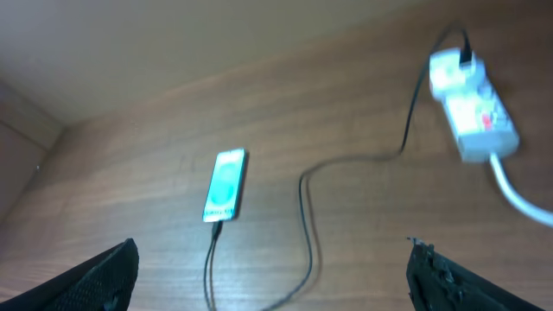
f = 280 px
The distance from the camera to pixel (x=200, y=93) is 771 mm.
Relative to the camera, pixel (x=428, y=164) sits at a depth of 408 mm.
The direct distance between pixel (x=311, y=207) and pixel (x=428, y=164) works out to 184 mm.
From pixel (x=291, y=204) to pixel (x=286, y=68) it is 363 mm.
Of pixel (x=355, y=140) and pixel (x=286, y=68), the more distant from the viewpoint is pixel (x=286, y=68).
